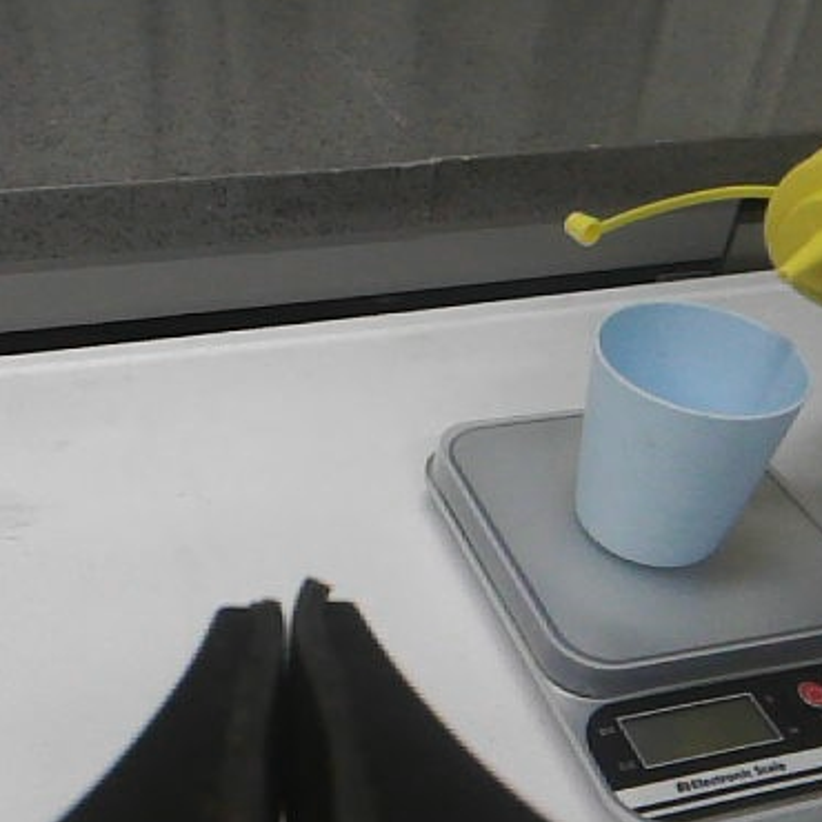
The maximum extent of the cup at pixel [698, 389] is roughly 10.0 cm.
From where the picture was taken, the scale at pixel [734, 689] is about 39.9 cm away.
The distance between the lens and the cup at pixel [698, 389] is 42.7 cm.
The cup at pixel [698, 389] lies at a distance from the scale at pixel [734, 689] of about 11.3 cm.
